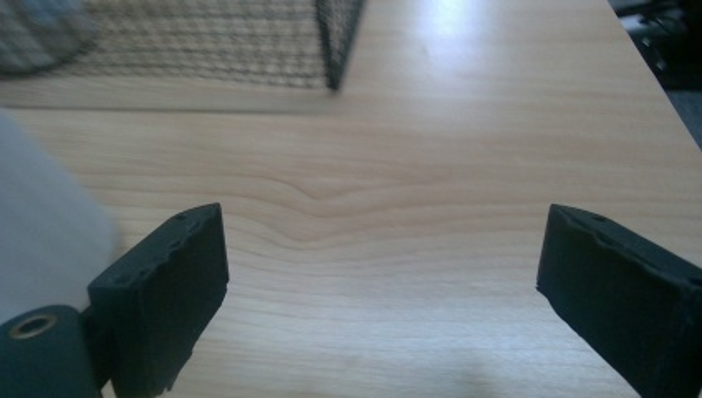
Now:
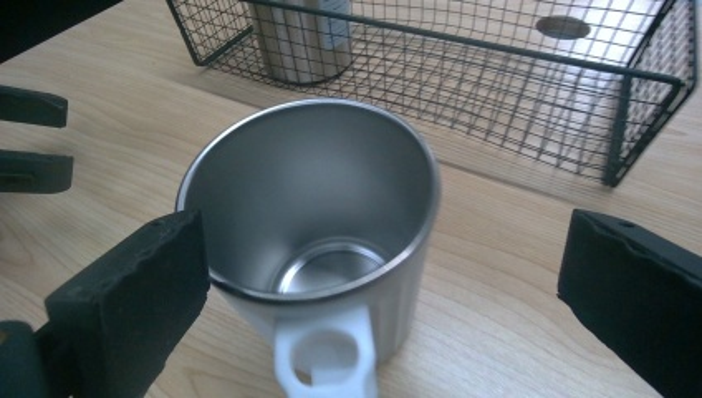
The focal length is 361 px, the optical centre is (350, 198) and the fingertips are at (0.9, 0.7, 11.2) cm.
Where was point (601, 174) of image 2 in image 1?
[326, 81]
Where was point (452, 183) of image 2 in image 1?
[194, 127]
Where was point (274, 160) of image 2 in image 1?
out of view
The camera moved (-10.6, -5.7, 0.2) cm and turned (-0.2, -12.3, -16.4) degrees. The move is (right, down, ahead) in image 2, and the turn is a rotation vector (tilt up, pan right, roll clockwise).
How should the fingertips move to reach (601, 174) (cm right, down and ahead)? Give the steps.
Same point in image 1: (326, 81)
Lens distortion: small
Without the rotation = (326, 81) rotated by (0.2, 12.3, 16.4) degrees = (438, 87)
Shift in x = 438 − 601 = -163 px
Pixels from centre = 438 − 350 = 88 px
Depth = (focal length × move right − pixels from centre × move ahead) / shift = (361 × (-10.6) − 88 × 0.2) / (-163) = (-3826.6 − 17.6) / (-163) = -3844.2 / (-163) = 23.6 cm
Right of the camera ≈ 16.6 cm
Down from the camera ≈ -1.6 cm
Offset = (right, down, depth) − fingertips = (16.6, -1.6, 23.6) − (0.9, 0.7, 11.2) = (15.7, -2.3, 12.4) cm
Is that point where the fingertips would close? no
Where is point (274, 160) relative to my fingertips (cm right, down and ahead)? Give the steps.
Same point in image 1: out of view, so can't triangulate
Depth ≈ 15.5 cm
Right of the camera = (x − centre x) × depth / focal length = (274 − 350) × 15.5 / 361 = -3.3 cm
Down from the camera = (y − centre y) × depth / focal length = (160 − 198) × 15.5 / 361 = -1.6 cm
Offset = (right, down, depth) − fingertips = (-3.3, -1.6, 15.5) − (0.9, 0.7, 11.2) = (-4.2, -2.3, 4.3) cm
Is that point where the fingertips would close? no
